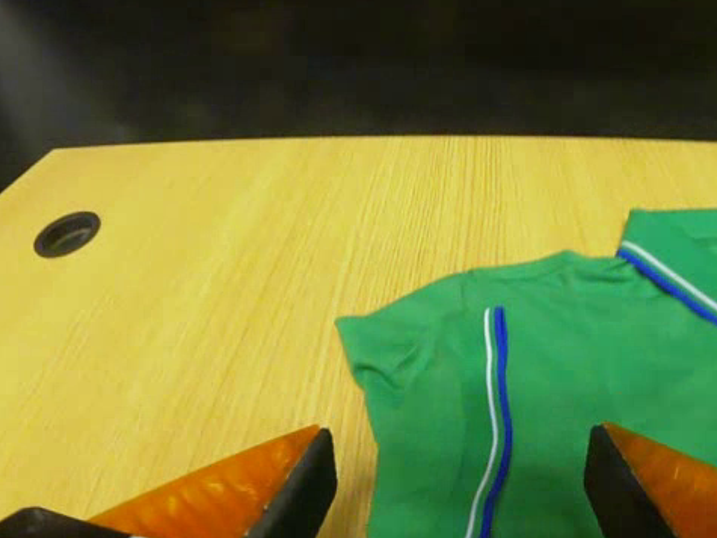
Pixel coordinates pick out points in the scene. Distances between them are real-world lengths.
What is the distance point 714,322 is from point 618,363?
2.38 inches

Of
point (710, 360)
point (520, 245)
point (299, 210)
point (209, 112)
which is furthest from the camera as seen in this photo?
point (209, 112)

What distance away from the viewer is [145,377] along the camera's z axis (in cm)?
22.2

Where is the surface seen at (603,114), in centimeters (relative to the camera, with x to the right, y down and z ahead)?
(19.1, -13.7, 32.7)

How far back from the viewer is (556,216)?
0.263 m

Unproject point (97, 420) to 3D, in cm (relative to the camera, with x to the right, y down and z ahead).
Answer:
(-13.3, 8.8, 20.5)

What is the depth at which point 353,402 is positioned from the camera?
0.659 feet

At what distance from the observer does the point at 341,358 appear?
0.712ft

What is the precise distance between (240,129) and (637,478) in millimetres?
424

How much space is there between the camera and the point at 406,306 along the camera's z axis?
23.2 cm

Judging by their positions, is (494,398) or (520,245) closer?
(494,398)

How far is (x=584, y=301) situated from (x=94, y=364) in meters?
0.259

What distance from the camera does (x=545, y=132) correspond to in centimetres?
35.4

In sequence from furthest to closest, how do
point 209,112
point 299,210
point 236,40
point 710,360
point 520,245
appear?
1. point 209,112
2. point 236,40
3. point 299,210
4. point 520,245
5. point 710,360

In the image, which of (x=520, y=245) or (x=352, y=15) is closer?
(x=520, y=245)

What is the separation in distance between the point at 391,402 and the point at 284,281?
0.308 ft

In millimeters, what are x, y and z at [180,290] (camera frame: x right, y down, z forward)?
(-101, 17, 262)

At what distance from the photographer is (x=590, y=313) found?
217 millimetres

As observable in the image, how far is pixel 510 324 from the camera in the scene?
8.61 inches

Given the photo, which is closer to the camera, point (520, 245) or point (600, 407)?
point (600, 407)

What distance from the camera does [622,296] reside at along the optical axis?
22.1cm

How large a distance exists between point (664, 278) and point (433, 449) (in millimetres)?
153

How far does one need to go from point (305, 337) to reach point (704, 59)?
352mm
